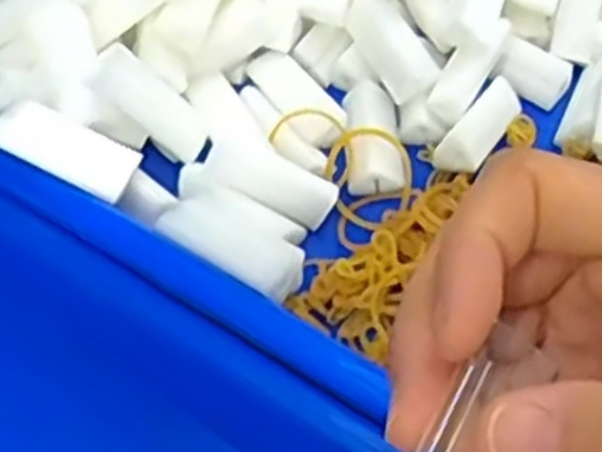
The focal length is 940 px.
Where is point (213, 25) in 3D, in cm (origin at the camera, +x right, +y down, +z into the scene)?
(-3.3, -7.6, 35.5)

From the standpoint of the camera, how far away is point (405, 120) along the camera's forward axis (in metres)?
0.353

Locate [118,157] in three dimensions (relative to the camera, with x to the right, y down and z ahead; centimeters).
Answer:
(-6.0, -2.3, 32.2)

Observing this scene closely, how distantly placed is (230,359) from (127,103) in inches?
3.77

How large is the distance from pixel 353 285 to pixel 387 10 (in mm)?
114

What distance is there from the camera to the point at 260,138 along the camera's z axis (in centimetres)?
34.0

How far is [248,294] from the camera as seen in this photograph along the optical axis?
29.1cm

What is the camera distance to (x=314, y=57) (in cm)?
37.2

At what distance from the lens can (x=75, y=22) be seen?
338 millimetres

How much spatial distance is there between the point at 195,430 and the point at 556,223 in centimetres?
14.9

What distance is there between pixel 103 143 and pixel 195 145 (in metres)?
0.034

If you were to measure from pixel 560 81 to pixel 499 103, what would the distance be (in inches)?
1.29

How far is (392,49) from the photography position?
1.159 feet

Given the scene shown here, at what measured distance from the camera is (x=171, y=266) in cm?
30.0

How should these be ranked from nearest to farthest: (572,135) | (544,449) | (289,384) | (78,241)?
(544,449)
(289,384)
(78,241)
(572,135)

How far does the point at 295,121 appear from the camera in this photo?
34.5 centimetres

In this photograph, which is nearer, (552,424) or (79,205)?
(552,424)

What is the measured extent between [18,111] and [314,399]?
0.135 metres

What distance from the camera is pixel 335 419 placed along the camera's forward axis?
0.884 feet

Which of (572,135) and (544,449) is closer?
(544,449)

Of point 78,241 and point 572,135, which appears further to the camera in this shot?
point 572,135

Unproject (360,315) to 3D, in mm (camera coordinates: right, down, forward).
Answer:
(19, 28, 305)

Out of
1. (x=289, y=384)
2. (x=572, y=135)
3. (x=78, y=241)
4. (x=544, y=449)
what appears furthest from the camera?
(x=572, y=135)
